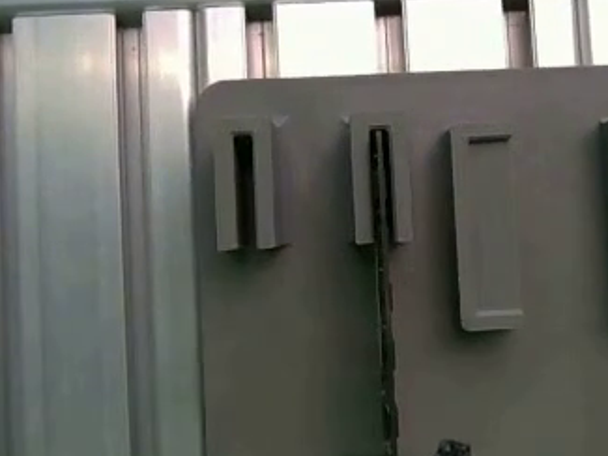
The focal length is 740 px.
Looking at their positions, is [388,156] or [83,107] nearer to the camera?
[388,156]

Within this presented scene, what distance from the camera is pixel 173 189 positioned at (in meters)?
0.224

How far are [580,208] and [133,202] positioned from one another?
0.436 ft

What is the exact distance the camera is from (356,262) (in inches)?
8.56

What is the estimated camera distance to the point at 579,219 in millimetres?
214

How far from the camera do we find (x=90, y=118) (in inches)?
8.89

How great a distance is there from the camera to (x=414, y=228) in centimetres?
21.6

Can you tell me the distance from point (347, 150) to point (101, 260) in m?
0.080

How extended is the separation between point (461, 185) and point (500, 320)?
3.9cm

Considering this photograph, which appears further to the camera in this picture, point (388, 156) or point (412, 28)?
point (412, 28)

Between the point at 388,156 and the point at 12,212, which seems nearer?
the point at 388,156

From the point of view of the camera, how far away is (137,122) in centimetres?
22.6

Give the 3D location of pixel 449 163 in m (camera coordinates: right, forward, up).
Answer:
(0.042, 0.209, 0.018)

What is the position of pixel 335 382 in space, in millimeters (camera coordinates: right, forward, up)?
(10, 218, -44)

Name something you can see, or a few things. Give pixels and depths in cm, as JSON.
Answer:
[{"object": "ram", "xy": [384, 283], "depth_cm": 19.6}, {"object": "grey block", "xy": [562, 430], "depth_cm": 21.5}]

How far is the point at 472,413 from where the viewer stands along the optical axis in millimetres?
216

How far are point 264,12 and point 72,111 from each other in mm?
66

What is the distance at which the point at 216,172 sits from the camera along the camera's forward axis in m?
0.195
